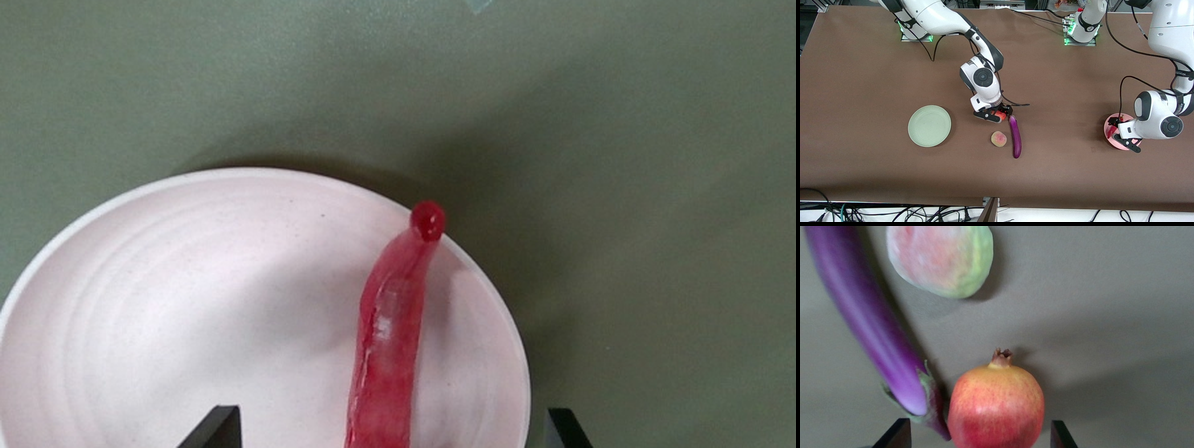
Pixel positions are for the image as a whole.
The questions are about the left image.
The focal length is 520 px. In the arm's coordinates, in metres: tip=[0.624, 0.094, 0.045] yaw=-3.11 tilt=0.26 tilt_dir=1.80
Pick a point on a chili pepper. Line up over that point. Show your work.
Chili pepper: pixel (385, 392)
Going straight down, the gripper lands at: (395, 370)
Error right in the picture ~ -0.005 m
Error up in the picture ~ -0.009 m
Picture right, in the arm's axes = (cos(yaw), sin(yaw)) = (cos(-3.11), sin(-3.11)) = (-1.000, -0.032)
Picture up, in the arm's axes = (-sin(yaw), cos(yaw)) = (0.032, -1.000)
Move = error right * picture right + error up * picture up = -0.005 * (-1.000, -0.032) + (-0.009) * (0.032, -1.000) = (0.005, 0.009) m
Goal = tip + move = (0.624, 0.094) + (0.005, 0.009) = (0.629, 0.103) m
Distance to move = sqrt(0.005**2 + 0.009**2) = 0.010 m
Already lined up (within 0.02 m)? 0.010 < 0.02, so yes
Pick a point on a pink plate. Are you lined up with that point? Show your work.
Pink plate: pixel (173, 325)
Going straight down, the gripper lands at: (395, 370)
Error right in the picture ~ -0.087 m
Error up in the picture ~ 0.013 m
Picture right, in the arm's axes = (cos(yaw), sin(yaw)) = (cos(-3.11), sin(-3.11)) = (-1.000, -0.032)
Picture up, in the arm's axes = (-sin(yaw), cos(yaw)) = (0.032, -1.000)
Move = error right * picture right + error up * picture up = -0.087 * (-1.000, -0.032) + 0.013 * (0.032, -1.000) = (0.087, -0.010) m
Goal = tip + move = (0.624, 0.094) + (0.087, -0.010) = (0.711, 0.084) m
Distance to move = sqrt(0.087**2 + (-0.010)**2) = 0.088 m
Lined up (within 0.02 m)? 0.088 >= 0.02, so no
